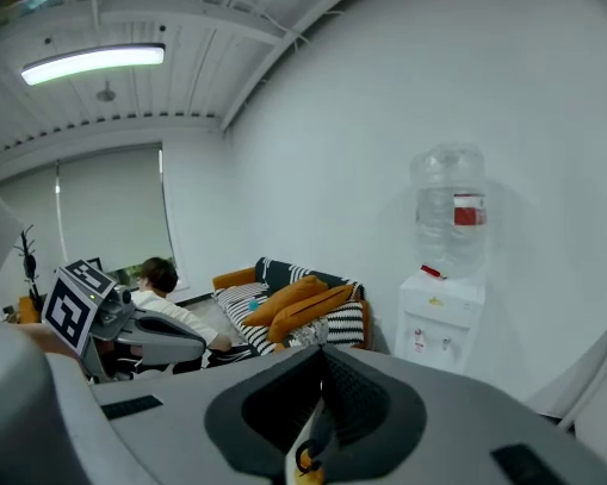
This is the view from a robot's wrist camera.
Operator: Quick one: depth of the spot at pixel <464, 165>? Give it in meters.
Robot: 0.42
Operator: Quick one: the spot at pixel <320, 219> or the spot at pixel <404, 157>, which is farther out from the camera?
Robot: spot at pixel <320, 219>
Operator: Could you check which is nearer to the camera, the spot at pixel <179, 246> or the spot at pixel <316, 216>?
Robot: spot at pixel <316, 216>
Operator: Which is nearer to the camera, would you say: the spot at pixel <255, 191> or the spot at pixel <237, 151>?
Robot: spot at pixel <255, 191>
Operator: How far do you reckon the spot at pixel <179, 246> is from the spot at pixel <237, 151>? Give it in meters.
Robot: 1.61
